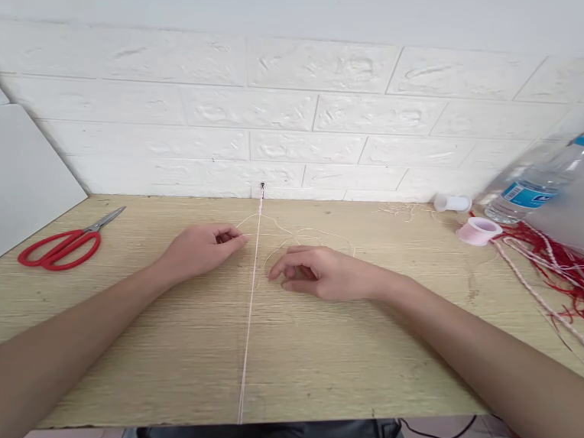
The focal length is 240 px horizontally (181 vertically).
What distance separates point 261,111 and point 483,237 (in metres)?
0.467

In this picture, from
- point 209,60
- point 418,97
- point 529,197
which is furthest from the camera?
point 529,197

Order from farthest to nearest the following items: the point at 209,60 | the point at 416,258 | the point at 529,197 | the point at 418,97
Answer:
the point at 529,197 > the point at 416,258 > the point at 418,97 > the point at 209,60

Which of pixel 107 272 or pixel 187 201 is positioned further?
pixel 187 201

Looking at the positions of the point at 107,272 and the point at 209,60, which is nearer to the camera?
the point at 209,60

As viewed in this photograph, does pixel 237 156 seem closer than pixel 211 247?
No

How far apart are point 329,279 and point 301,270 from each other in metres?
0.080

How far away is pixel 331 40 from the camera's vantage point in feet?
0.878

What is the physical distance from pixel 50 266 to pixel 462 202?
0.717 metres

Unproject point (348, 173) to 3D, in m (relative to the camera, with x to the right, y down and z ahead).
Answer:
(0.110, -0.117, 0.460)

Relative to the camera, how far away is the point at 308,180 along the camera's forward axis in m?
0.471

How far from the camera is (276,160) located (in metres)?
0.423

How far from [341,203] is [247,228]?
211 mm

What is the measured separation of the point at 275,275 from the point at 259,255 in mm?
58

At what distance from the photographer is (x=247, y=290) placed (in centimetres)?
33.6

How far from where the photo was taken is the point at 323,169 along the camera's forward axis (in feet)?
1.462

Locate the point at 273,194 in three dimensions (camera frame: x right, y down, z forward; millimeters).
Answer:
(-39, -69, 501)

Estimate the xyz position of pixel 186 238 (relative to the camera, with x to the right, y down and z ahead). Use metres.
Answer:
(-0.139, 0.033, 0.318)

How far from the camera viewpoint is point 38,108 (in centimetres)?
32.3

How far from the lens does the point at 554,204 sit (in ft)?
1.512

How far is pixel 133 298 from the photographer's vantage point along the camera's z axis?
27.3cm

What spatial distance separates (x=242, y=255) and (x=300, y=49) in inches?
14.98

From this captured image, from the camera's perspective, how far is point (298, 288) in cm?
32.9
